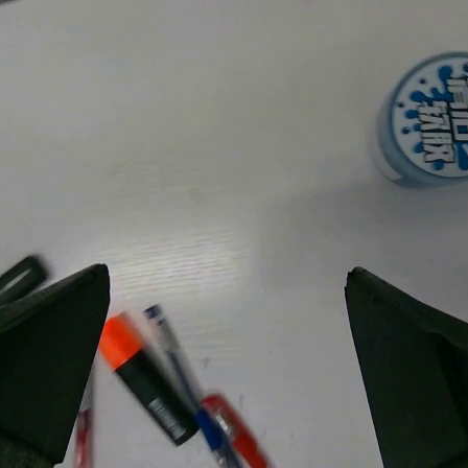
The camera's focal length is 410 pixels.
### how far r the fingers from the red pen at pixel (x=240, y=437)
The red pen at pixel (x=240, y=437) is 7.7 in away.

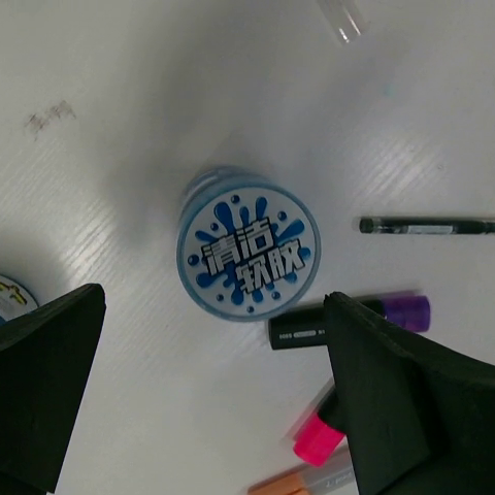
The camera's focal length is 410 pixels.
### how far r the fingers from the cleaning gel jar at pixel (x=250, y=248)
The cleaning gel jar at pixel (x=250, y=248) is 1.4 in away.

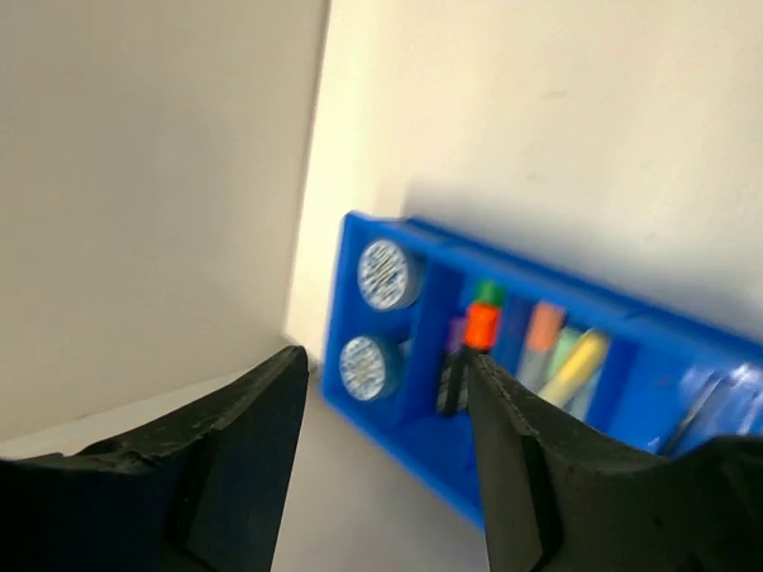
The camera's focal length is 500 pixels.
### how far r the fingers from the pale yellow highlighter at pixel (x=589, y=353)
The pale yellow highlighter at pixel (x=589, y=353) is 9.3 in away.

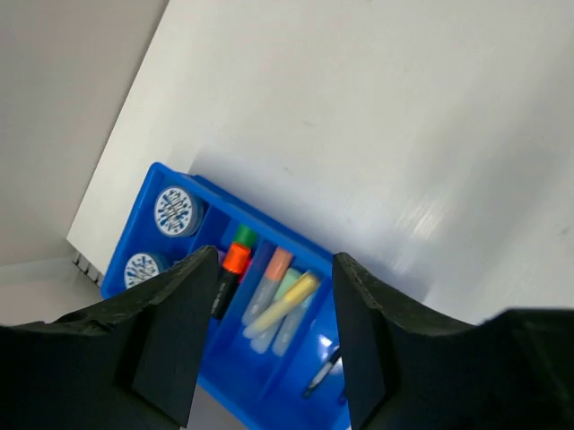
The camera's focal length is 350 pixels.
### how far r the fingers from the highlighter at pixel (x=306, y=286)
The highlighter at pixel (x=306, y=286) is 9.9 in away.

